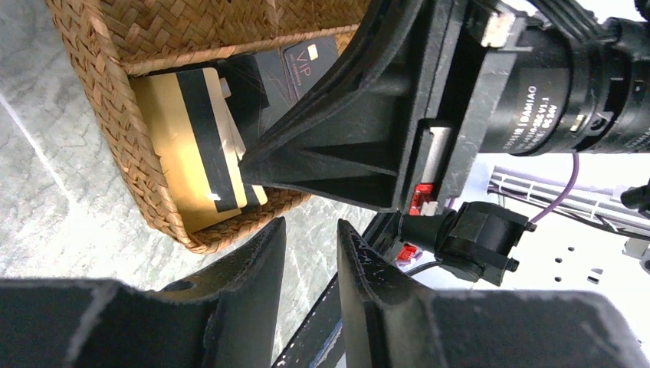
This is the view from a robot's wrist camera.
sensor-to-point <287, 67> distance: 258mm
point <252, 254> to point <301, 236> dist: 232mm
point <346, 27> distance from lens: 212mm
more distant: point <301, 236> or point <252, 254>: point <301, 236>
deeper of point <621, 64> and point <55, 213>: point <55, 213>
